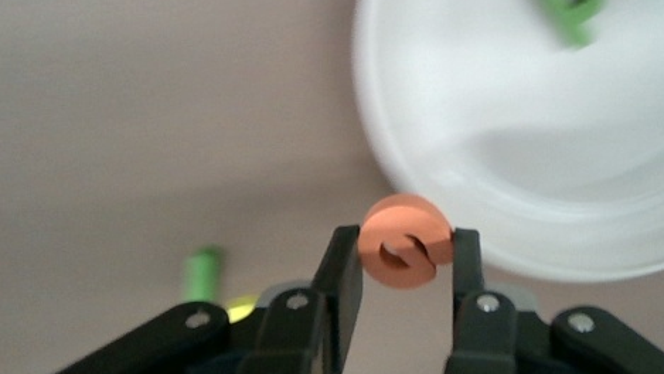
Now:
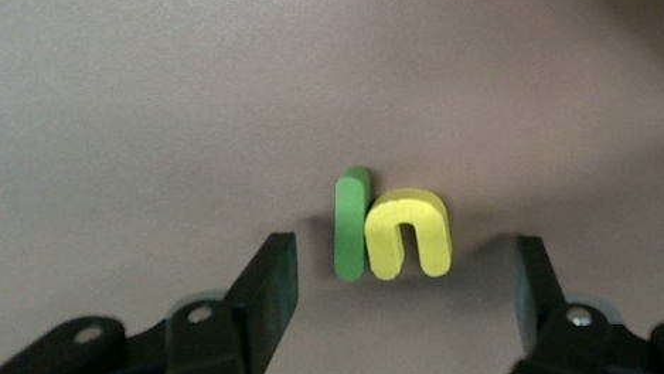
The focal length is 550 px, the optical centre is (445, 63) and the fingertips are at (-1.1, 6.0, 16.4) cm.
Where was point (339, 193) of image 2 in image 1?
[186, 269]
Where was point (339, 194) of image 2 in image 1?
[186, 270]
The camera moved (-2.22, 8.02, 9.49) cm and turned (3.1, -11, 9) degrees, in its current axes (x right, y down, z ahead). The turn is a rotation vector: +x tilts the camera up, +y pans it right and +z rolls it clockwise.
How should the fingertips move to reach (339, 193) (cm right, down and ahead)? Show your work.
In image 1: (186, 269)
Lens distortion: small
With the camera's turn undone = (186, 269) rotated by (-3.1, 11, -9) degrees = (336, 318)
Disparity in y = 318 − 193 = 125 px
Pixels from centre = 318 − 63 = 255 px
Depth = (focal length × move down − pixels from centre × move ahead) / disparity = (550 × 8.02 − 255 × 9.49) / 125 = (4411 − 2419.95) / 125 = 1991.05 / 125 = 15.9 cm
Right of the camera = (x − centre x) × depth / focal length = (339 − 445) × 15.9 / 550 = -3.1 cm
Down from the camera = (y − centre y) × depth / focal length = (193 − 63) × 15.9 / 550 = 3.8 cm
Offset = (right, down, depth) − fingertips = (-3.1, 3.8, 15.9) − (-1.1, 6.0, 16.4) = (-2.0, -2.2, -0.5) cm
Is that point where the fingertips would close? no
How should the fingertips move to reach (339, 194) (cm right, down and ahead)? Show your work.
In image 1: (186, 270)
Lens distortion: small
With the camera's turn undone = (186, 270) rotated by (-3.1, 11, -9) degrees = (336, 319)
Disparity in y = 319 − 194 = 125 px
Pixels from centre = 319 − 63 = 256 px
Depth = (focal length × move down − pixels from centre × move ahead) / disparity = (550 × 8.02 − 256 × 9.49) / 125 = (4411 − 2429.44) / 125 = 1981.56 / 125 = 15.9 cm
Right of the camera = (x − centre x) × depth / focal length = (339 − 445) × 15.9 / 550 = -3.1 cm
Down from the camera = (y − centre y) × depth / focal length = (194 − 63) × 15.9 / 550 = 3.8 cm
Offset = (right, down, depth) − fingertips = (-3.1, 3.8, 15.9) − (-1.1, 6.0, 16.4) = (-2.0, -2.2, -0.5) cm
Is that point where the fingertips would close? no
